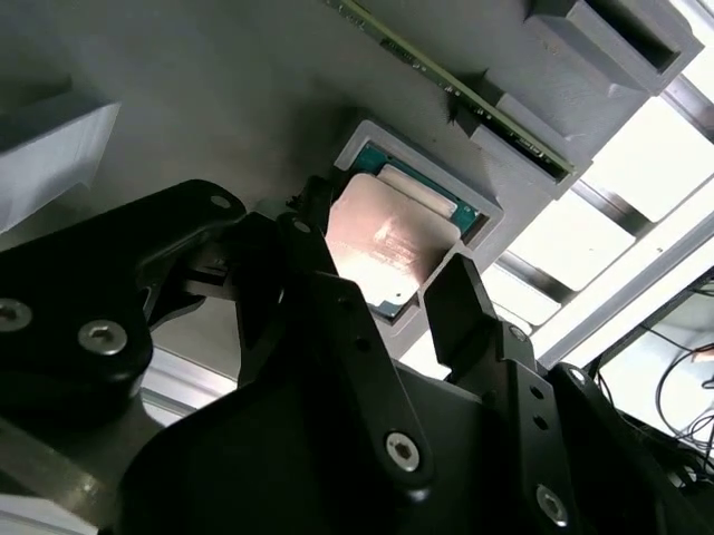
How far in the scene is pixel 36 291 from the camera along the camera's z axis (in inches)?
2.52

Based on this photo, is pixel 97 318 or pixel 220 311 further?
pixel 220 311

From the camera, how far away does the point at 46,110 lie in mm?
120

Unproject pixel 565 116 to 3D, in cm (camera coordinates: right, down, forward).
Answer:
(6.7, -4.8, 14.1)

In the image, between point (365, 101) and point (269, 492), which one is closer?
point (269, 492)

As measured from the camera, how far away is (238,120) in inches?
5.65

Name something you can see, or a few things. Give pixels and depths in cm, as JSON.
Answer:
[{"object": "cpu", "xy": [385, 251], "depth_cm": 14.9}, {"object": "long green memory strip", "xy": [446, 79], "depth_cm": 11.5}]

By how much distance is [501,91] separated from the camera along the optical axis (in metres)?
0.123

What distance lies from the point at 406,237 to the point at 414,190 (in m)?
0.016

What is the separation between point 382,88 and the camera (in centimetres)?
13.8

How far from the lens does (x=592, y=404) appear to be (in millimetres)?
100

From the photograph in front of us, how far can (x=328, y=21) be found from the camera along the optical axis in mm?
128

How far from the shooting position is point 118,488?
5.3cm

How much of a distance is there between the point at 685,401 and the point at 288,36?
61.05 inches

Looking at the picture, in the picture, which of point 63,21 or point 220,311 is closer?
point 63,21

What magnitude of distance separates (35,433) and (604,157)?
0.571 feet

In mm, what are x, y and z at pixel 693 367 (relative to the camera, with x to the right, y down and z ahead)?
(907, 274, 1173)

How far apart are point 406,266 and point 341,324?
74 millimetres
